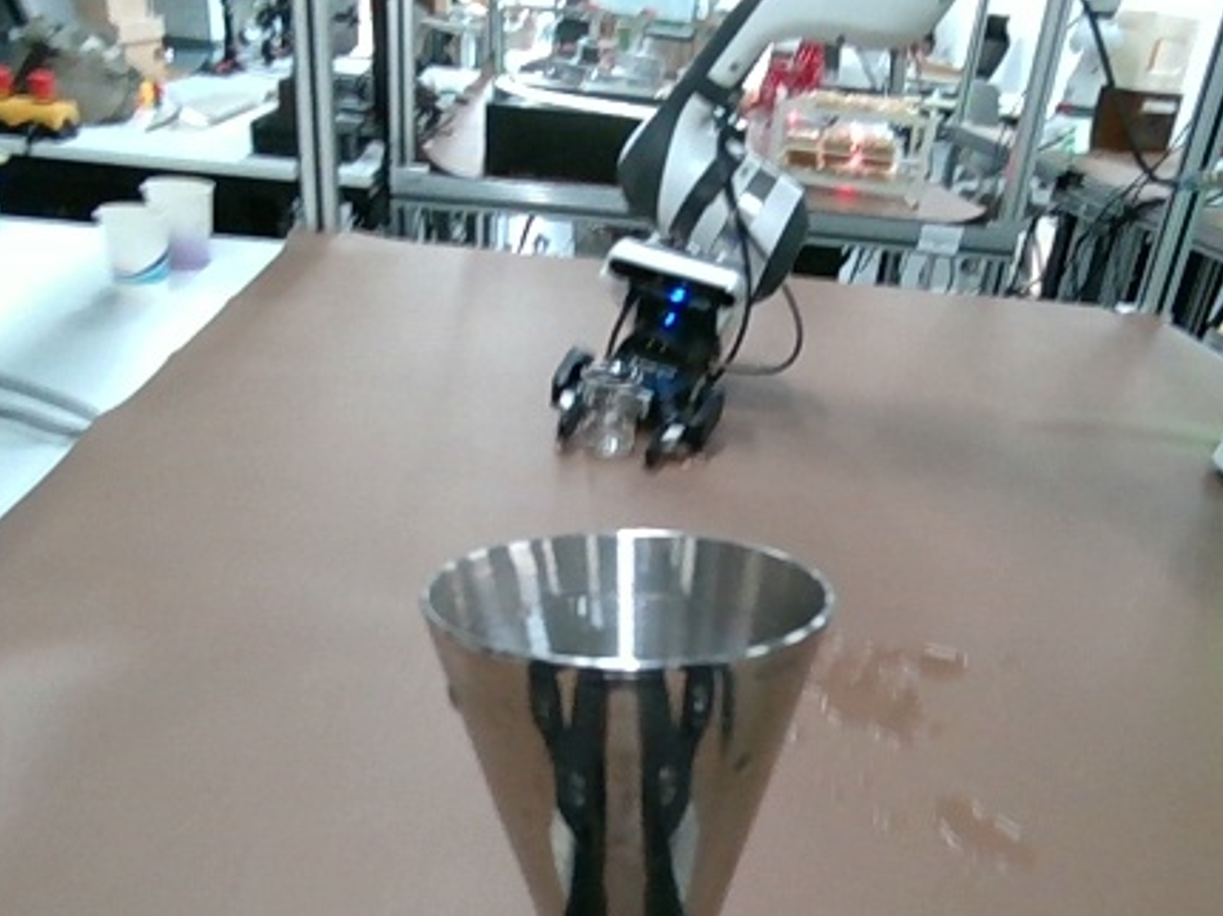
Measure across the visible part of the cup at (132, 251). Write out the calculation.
Physical size ~ 7.9 cm
Edges: (129, 202), (134, 281)
Apparent size = sqrt((134 - 129)**2 + (281 - 202)**2) = 79 px
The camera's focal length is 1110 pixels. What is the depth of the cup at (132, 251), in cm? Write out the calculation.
Distance = focal length * physical size / apparent size = 1110 * 7.9 / 79 = 111.0 cm
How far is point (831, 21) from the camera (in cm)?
83.2
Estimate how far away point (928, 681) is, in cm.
64.4
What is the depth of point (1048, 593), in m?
0.76
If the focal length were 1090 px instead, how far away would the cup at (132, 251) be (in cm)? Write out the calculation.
Distance = focal length * physical size / apparent size = 1090 * 7.9 / 79 = 109.0 cm
